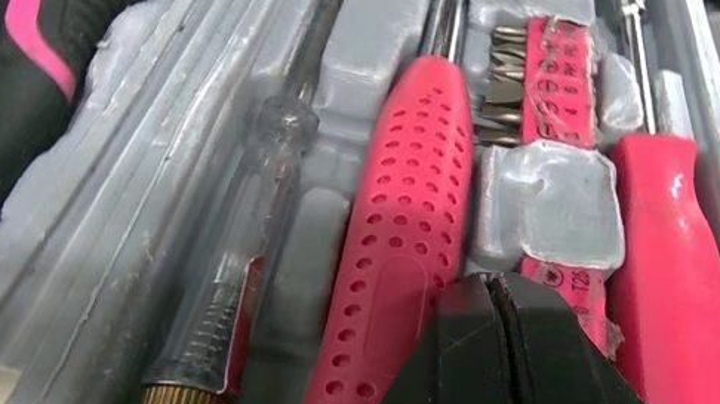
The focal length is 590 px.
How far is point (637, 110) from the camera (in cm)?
14.0
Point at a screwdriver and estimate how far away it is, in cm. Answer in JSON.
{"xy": [667, 299], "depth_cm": 10.5}
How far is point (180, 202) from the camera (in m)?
0.098
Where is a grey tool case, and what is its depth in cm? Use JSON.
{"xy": [71, 289], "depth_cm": 8.4}
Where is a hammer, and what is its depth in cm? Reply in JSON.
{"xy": [400, 256], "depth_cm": 9.9}
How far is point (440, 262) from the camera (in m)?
0.105
